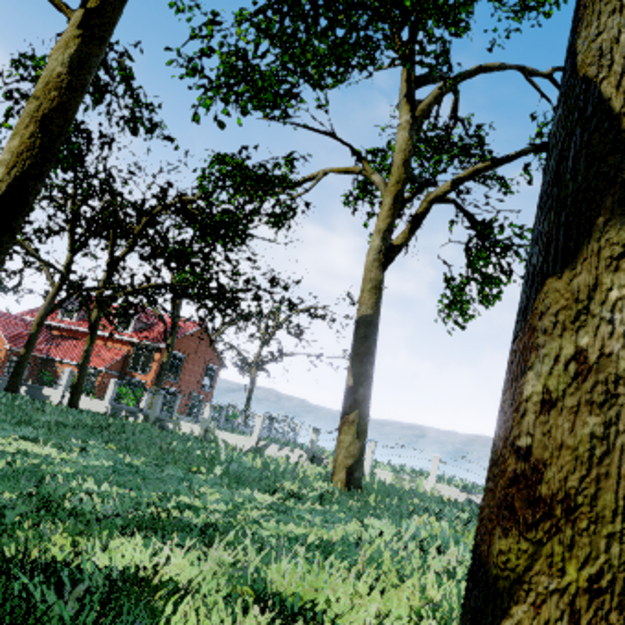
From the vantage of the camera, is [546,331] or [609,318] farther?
[546,331]

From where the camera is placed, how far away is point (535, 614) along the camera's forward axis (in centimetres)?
246

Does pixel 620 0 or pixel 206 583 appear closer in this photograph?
pixel 620 0

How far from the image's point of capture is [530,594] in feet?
8.21

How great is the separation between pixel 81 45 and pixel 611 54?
878cm

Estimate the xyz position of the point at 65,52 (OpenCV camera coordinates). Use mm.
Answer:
(-3584, -3843, 9478)

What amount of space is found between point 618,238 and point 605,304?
12.6 inches

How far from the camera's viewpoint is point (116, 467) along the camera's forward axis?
53.7ft

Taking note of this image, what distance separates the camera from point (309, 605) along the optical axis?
23.4 feet

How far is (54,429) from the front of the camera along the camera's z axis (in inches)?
824

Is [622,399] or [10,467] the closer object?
[622,399]

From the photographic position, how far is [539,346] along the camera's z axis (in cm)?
273

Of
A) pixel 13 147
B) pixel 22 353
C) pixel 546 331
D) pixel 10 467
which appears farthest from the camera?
pixel 22 353

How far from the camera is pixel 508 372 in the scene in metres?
3.06

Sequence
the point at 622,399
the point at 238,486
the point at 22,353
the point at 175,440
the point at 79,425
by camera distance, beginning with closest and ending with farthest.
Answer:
1. the point at 622,399
2. the point at 238,486
3. the point at 79,425
4. the point at 175,440
5. the point at 22,353

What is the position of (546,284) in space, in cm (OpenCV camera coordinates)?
(116, -14, 277)

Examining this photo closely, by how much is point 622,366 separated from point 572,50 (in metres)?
1.83

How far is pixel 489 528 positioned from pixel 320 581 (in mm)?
4870

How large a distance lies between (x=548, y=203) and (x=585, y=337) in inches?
32.2

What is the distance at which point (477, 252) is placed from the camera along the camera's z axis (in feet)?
86.7

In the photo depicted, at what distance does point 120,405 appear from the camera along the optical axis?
1454 inches

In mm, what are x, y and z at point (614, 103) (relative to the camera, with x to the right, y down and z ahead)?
(1488, -1020, 2744)

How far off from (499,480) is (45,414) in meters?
24.9
